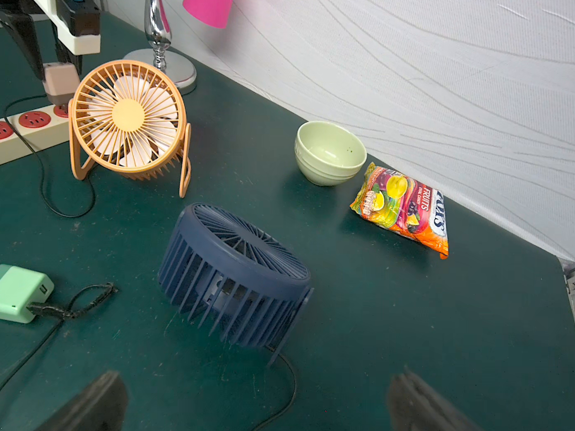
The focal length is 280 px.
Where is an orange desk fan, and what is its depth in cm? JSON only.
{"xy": [128, 126], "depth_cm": 35.1}
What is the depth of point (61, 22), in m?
0.311
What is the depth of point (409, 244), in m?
0.445
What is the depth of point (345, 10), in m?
0.486
